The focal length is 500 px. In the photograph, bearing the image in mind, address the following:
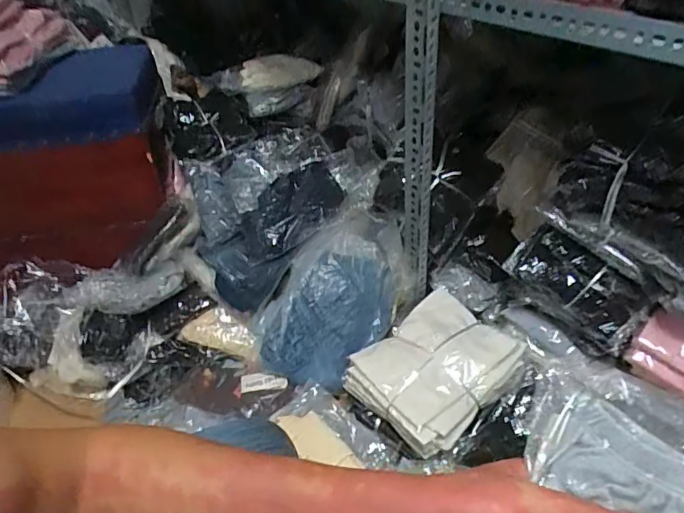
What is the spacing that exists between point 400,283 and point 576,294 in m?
0.340

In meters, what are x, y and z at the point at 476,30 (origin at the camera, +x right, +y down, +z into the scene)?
(0.255, -0.427, 0.956)

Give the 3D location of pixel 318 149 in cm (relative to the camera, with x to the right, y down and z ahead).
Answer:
(-5.6, -25.2, 118.4)

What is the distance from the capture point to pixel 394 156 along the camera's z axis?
1006 mm

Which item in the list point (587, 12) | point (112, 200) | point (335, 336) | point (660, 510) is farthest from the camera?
point (112, 200)

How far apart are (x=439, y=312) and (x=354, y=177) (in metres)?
0.333

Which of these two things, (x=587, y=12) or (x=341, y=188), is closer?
(x=587, y=12)

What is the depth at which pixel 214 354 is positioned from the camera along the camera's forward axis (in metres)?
1.075

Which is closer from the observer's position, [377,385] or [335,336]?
[377,385]

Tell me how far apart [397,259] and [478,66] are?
419 millimetres

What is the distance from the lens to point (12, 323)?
1.042 metres

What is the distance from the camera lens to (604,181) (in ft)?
2.481

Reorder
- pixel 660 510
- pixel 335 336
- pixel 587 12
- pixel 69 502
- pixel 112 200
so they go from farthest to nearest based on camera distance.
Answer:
pixel 112 200 → pixel 335 336 → pixel 587 12 → pixel 69 502 → pixel 660 510

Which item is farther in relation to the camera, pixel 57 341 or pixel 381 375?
pixel 57 341

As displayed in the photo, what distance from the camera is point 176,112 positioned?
1283 mm

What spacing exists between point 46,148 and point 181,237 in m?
0.381

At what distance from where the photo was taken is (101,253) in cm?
129.0

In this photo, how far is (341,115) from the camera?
49.58 inches

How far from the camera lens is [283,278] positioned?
3.464 ft

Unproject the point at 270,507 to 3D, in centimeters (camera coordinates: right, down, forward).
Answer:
(-4.8, 16.7, 33.6)

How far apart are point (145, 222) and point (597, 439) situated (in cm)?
119.3

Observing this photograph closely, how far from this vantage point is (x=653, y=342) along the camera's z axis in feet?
2.646

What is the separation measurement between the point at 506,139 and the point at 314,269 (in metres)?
0.477
